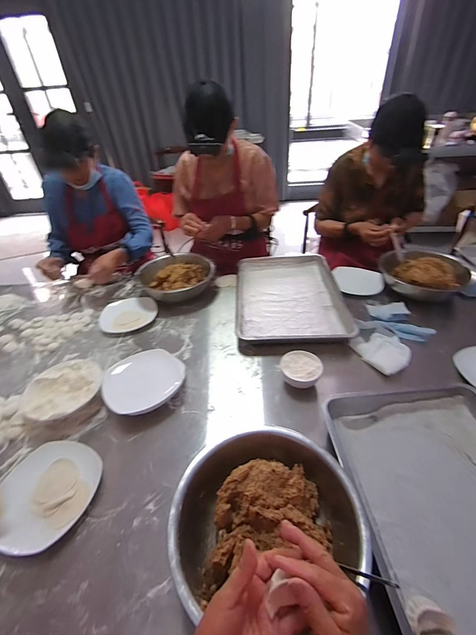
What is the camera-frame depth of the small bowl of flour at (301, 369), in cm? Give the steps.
Edges: (279, 369), (323, 369)
Real size across the line of sight ~ 10.6 cm
Apparent size = 323 - 279 = 44 px
Focal length ~ 290 px
Distance = focal length * real size / apparent size = 290 * 10.6 / 44 = 69.9 cm
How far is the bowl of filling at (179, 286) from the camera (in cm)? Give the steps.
Edges: (141, 285), (215, 266)
Real size across the line of sight ~ 27.2 cm
Apparent size = sqrt((215 - 141)**2 + (285 - 266)**2) = 76 px
Distance = focal length * real size / apparent size = 290 * 27.2 / 76 = 103.8 cm
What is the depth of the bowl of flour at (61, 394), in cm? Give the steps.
Edges: (21, 413), (100, 366)
Real size across the line of sight ~ 21.5 cm
Apparent size = sqrt((100 - 21)**2 + (413 - 366)**2) = 92 px
Distance = focal length * real size / apparent size = 290 * 21.5 / 92 = 67.8 cm
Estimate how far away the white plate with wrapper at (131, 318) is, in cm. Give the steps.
Edges: (98, 323), (158, 308)
Real size across the line of sight ~ 19.8 cm
Apparent size = sqrt((158 - 98)**2 + (323 - 308)**2) = 62 px
Distance = focal length * real size / apparent size = 290 * 19.8 / 62 = 92.6 cm
